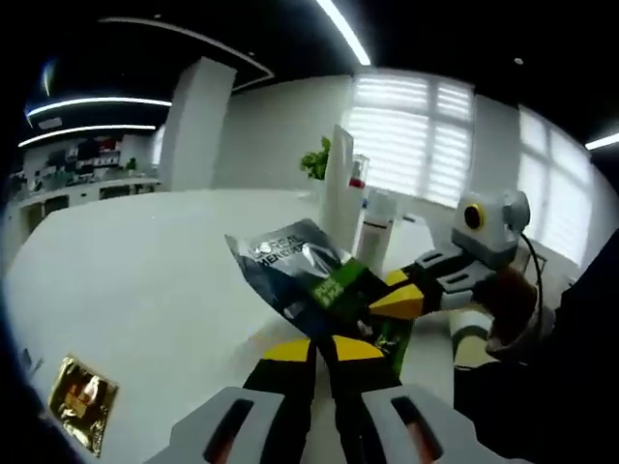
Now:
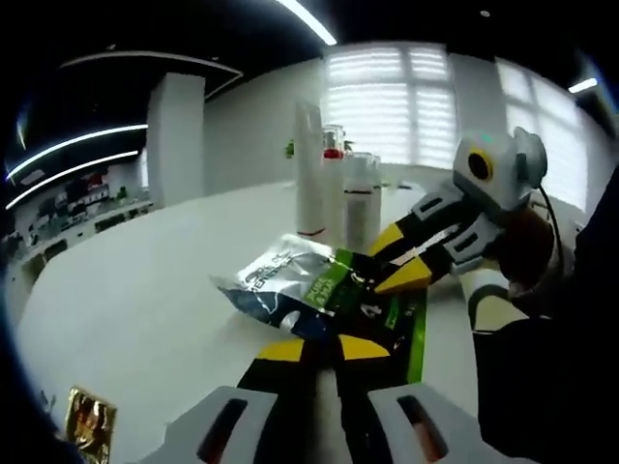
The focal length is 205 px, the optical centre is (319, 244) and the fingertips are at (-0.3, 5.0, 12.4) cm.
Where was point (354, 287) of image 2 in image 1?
[355, 299]
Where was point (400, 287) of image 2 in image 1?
[393, 311]
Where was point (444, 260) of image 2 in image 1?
[436, 291]
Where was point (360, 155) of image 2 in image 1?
[381, 191]
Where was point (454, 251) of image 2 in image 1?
[446, 284]
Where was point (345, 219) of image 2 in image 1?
[359, 247]
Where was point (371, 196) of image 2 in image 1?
[385, 230]
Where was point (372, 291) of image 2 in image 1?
[369, 308]
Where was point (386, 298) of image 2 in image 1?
[379, 321]
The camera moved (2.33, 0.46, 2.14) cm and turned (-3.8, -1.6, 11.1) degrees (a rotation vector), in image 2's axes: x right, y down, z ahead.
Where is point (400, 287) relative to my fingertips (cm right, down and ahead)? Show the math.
Match in image 1: (393, 311)
Lens distortion: too large to triangulate
Depth by eye ≈ 15.2 cm
Right of the camera ≈ 6.5 cm
Down from the camera ≈ 3.4 cm
From the fingertips = (right, down, depth) - fingertips = (6.5, 3.4, 15.2) - (-0.3, 5.0, 12.4) = (6.8, -1.6, 2.8) cm
Is that point where the fingertips would close? no
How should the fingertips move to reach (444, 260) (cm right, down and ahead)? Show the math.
Match in image 1: (436, 291)
Lens distortion: too large to triangulate
Depth by eye ≈ 14.3 cm
Right of the camera ≈ 10.1 cm
Down from the camera ≈ 1.3 cm
From the fingertips = (right, down, depth) - fingertips = (10.1, 1.3, 14.3) - (-0.3, 5.0, 12.4) = (10.4, -3.7, 1.9) cm
Is that point where the fingertips would close? no
